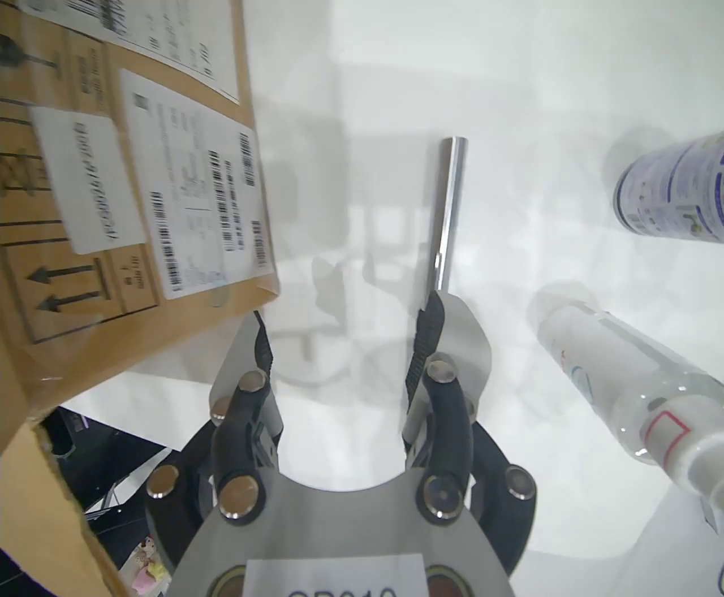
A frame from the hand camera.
The vector from the shiny metal rod at column 450, row 210 to point column 586, row 141 has a length of eight centimetres.
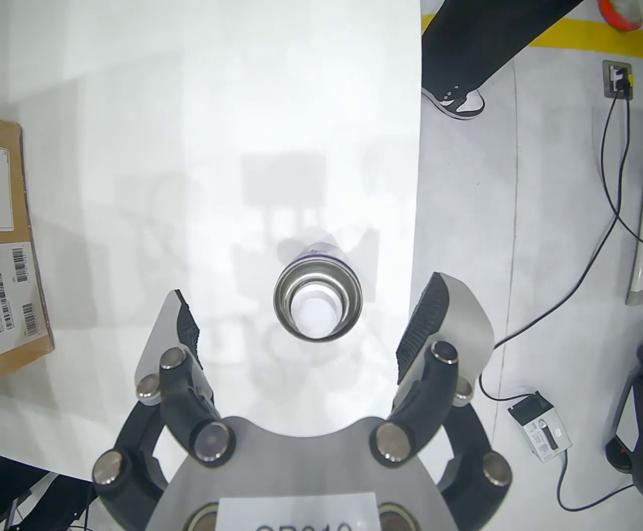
The vector from the silver spray can at column 317, row 300 to point column 216, row 328 has a length of sixteen centimetres.
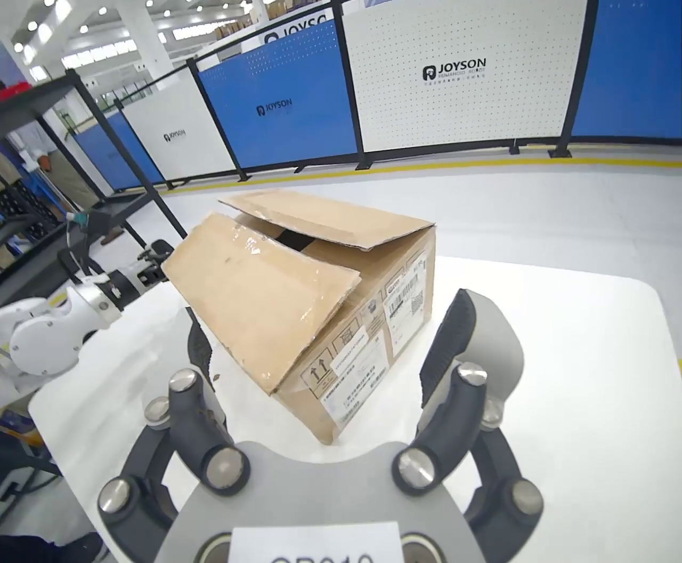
The vector from point column 379, row 25 to the box at column 319, row 278 has a length of two hundred thirty-one centimetres.
